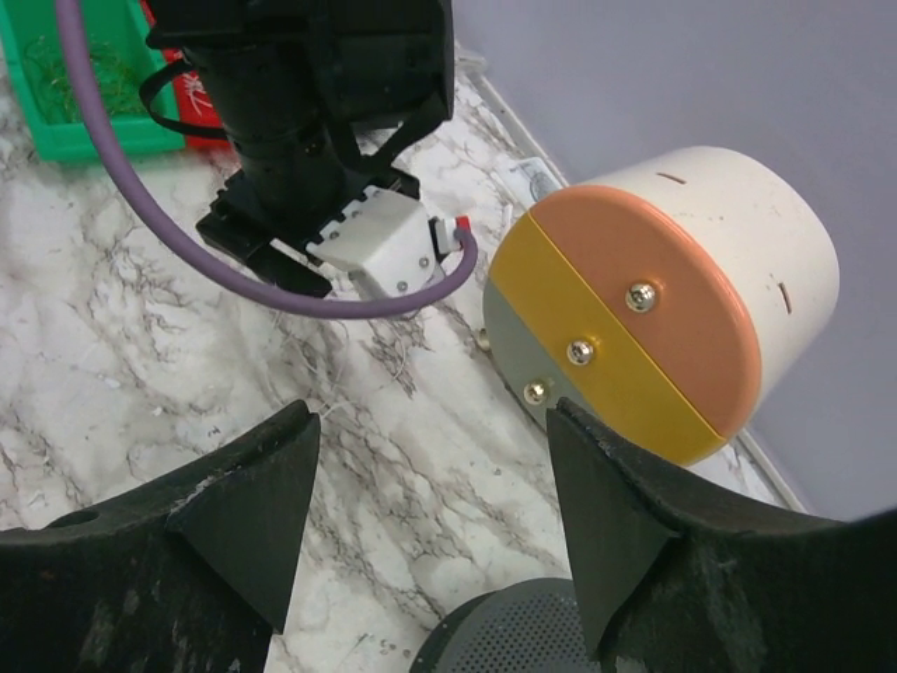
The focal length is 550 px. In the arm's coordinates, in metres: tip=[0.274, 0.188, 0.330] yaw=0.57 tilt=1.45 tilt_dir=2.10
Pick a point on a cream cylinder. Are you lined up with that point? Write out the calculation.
Cream cylinder: at (739, 211)
Spot straight below the gripper: (295, 591)
Error right in the picture ≈ 0.243 m
Error up in the picture ≈ 0.221 m
Picture right, in the arm's axes = (cos(yaw), sin(yaw)) = (cos(0.57), sin(0.57)) = (0.842, 0.540)
Picture up, in the arm's axes = (-sin(yaw), cos(yaw)) = (-0.540, 0.842)
Move = error right × picture right + error up × picture up = 0.243 × (0.842, 0.540) + 0.221 × (-0.540, 0.842) = (0.085, 0.317) m
Goal = tip + move = (0.274, 0.188) + (0.085, 0.317) = (0.359, 0.505) m
Length of the move = √(0.085² + 0.317²) = 0.328 m
Lined up (within 0.02 m)? 0.328 ≥ 0.02, so no
